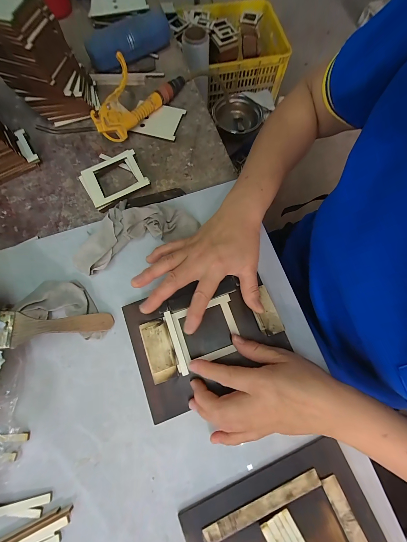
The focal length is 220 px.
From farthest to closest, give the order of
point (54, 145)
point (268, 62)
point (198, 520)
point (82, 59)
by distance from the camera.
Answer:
point (268, 62)
point (82, 59)
point (54, 145)
point (198, 520)

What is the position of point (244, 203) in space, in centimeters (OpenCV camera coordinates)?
(4.9, -8.1, 26.6)

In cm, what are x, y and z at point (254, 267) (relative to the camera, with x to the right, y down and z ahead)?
(6.2, -0.4, 26.8)

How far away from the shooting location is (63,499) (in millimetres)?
248

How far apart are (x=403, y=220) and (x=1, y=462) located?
1.570 feet

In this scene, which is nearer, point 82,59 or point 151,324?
point 151,324

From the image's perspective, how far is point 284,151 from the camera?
0.294 m

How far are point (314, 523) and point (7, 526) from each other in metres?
0.331

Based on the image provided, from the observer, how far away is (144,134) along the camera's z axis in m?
0.389

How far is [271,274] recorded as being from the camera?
316 millimetres

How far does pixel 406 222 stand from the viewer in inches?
7.22

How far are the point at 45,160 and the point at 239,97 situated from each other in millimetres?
725

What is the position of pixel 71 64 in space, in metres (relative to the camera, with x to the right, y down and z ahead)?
(-0.214, -0.333, 0.357)

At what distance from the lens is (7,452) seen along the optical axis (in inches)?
9.98

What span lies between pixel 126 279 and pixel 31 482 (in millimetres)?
252

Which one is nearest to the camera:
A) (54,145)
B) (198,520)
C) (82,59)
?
(198,520)

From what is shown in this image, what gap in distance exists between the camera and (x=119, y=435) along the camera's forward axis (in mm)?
264

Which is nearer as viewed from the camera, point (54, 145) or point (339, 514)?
point (339, 514)

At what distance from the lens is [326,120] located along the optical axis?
1.040 ft

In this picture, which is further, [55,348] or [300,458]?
[55,348]

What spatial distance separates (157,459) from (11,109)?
2.056ft

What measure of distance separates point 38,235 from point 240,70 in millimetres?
1175

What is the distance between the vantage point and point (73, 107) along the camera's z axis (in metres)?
0.374
